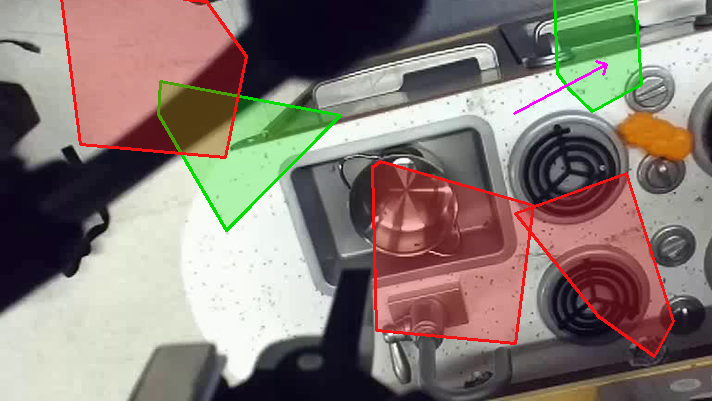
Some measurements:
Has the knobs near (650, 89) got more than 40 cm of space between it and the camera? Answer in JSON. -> {"answer": true}
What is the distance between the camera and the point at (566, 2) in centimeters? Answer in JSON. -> {"answer_cm": 123.2}
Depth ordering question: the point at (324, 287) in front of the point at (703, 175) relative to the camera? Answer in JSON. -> {"answer": false}
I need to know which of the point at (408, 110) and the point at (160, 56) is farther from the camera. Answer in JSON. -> {"answer": "point at (160, 56)"}
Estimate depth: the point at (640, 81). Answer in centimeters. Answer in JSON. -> {"answer_cm": 70.6}
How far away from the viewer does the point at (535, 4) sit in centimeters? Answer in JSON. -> {"answer_cm": 124.1}
